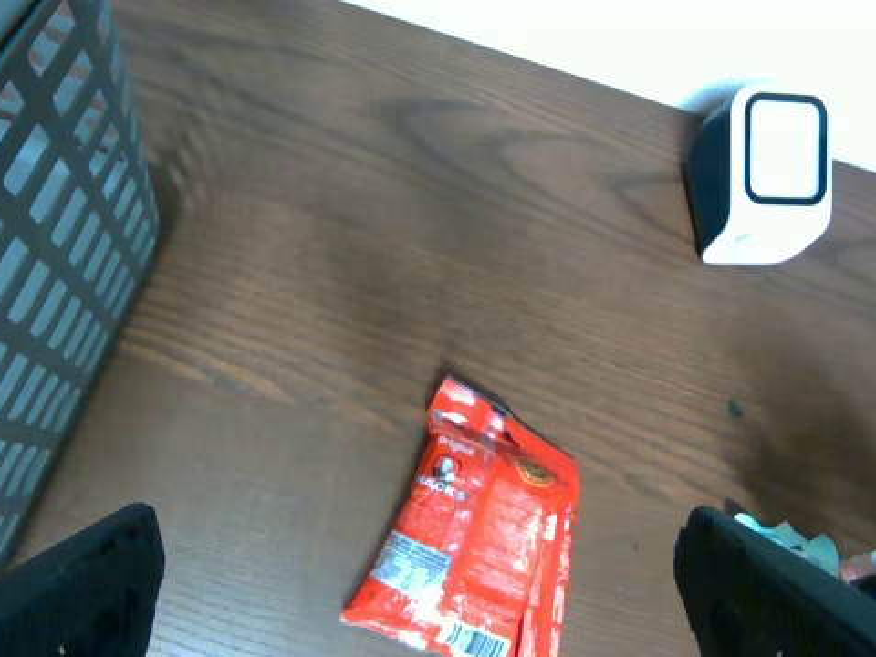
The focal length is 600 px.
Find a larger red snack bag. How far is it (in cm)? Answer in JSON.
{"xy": [466, 586], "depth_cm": 36.2}
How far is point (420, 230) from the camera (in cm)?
46.8
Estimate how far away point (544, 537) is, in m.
0.383
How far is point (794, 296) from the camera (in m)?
0.505
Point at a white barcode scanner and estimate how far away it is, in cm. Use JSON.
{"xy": [758, 166], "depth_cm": 44.5}
